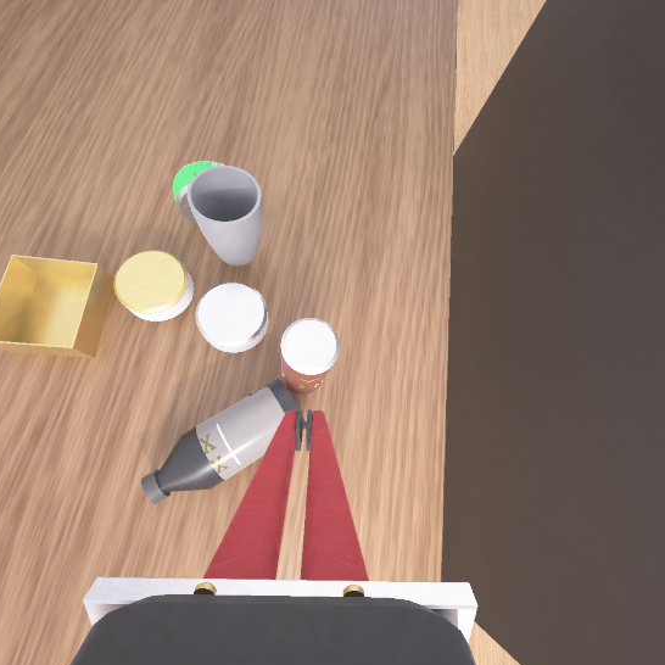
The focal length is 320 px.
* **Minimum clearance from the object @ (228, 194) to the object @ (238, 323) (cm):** 3 cm
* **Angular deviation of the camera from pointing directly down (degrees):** 21°
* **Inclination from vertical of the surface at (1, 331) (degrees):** 0°
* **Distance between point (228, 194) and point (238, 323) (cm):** 16 cm
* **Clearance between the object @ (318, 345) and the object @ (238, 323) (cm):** 4 cm
